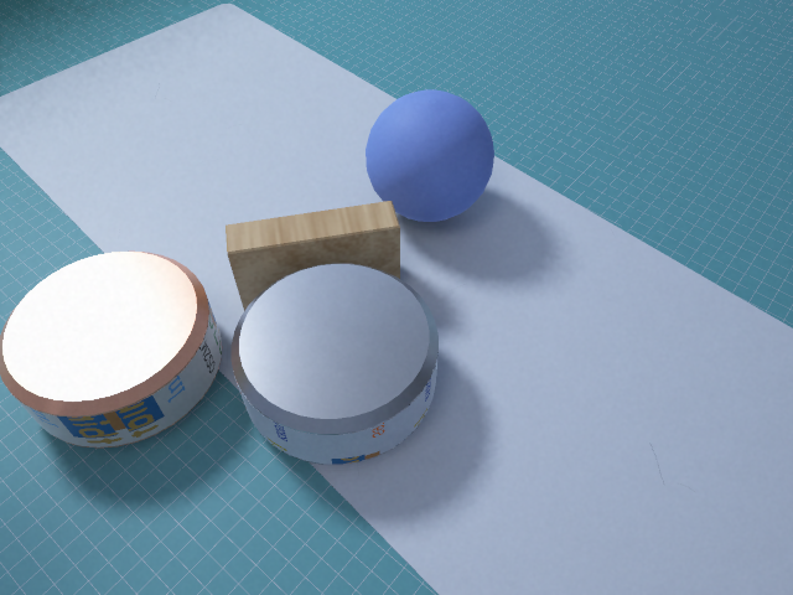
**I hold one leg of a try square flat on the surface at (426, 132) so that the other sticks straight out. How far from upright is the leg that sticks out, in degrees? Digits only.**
32

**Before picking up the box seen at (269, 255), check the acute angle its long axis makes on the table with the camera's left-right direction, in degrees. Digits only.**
12

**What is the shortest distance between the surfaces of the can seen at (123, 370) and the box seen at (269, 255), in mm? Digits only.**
14

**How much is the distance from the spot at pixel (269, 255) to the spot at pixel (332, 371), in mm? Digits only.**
68

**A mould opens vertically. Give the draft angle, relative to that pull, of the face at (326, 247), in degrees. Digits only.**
0

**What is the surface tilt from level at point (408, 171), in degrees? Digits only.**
65

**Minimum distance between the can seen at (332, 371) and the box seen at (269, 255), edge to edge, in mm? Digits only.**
5

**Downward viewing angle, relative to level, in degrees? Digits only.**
51

